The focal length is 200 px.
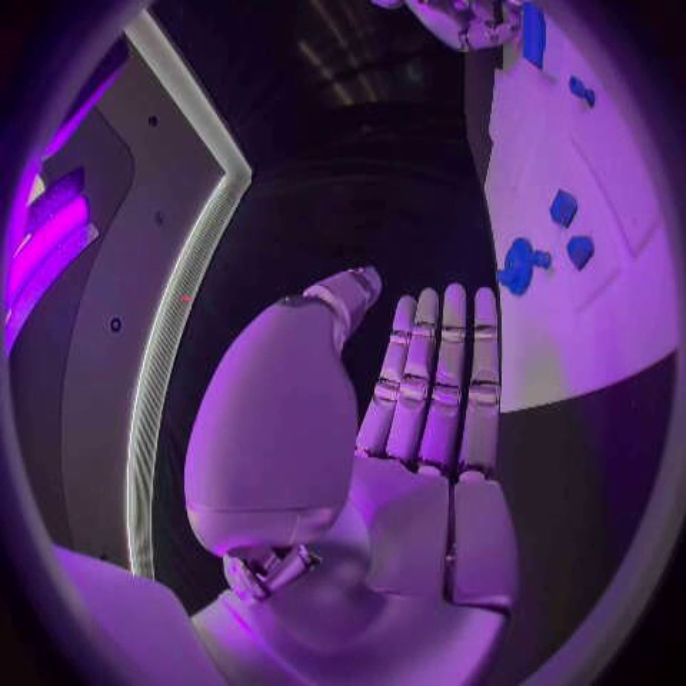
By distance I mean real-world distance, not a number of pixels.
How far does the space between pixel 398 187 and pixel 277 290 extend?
71.8 centimetres

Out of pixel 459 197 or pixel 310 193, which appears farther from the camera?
pixel 310 193

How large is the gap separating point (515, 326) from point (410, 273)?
527 millimetres

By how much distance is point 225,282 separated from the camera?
3.379ft

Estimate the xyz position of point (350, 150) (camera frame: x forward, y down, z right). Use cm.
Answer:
(102.3, -100.2, 4.1)

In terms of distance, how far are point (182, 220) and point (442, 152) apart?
1742 mm

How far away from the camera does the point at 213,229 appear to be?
3.899 feet

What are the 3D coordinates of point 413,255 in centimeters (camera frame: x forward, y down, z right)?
(70.6, -27.8, 27.3)

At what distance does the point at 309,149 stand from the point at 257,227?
66.2 cm

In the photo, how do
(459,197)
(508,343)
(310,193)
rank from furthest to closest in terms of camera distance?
(310,193) > (459,197) > (508,343)

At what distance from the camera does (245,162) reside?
1299mm

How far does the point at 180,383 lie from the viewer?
943 mm

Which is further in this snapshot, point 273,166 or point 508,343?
point 273,166

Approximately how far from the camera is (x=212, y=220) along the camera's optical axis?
1173mm

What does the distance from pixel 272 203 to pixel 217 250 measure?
1.616ft

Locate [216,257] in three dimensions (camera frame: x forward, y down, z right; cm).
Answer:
(115.4, -48.6, -91.5)

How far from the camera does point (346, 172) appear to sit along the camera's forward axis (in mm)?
971

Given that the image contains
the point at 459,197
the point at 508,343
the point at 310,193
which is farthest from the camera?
the point at 310,193

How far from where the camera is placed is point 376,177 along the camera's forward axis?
88.5 centimetres

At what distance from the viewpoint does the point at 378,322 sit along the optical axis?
2.211ft

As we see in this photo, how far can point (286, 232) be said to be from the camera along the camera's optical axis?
3.177ft

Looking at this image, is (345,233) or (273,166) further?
(273,166)

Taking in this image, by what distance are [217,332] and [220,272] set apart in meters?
0.37
